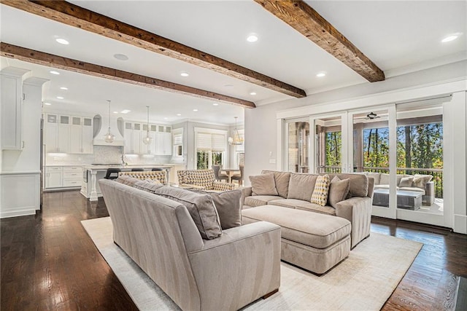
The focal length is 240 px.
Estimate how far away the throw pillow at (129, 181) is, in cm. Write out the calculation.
Edges: (117, 177), (136, 183)
True size ≈ 21.5 cm
Size in the image = sqrt((136 - 117)^2 + (183 - 177)^2) = 20 px
Distance = focal length * true size / size in the image = 240 * 21.5 / 20 = 258.0 cm
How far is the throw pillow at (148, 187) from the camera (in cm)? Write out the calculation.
Edges: (133, 186), (163, 185)
True size ≈ 28.0 cm
Size in the image = sqrt((163 - 133)^2 + (186 - 185)^2) = 30 px
Distance = focal length * true size / size in the image = 240 * 28.0 / 30 = 224.0 cm
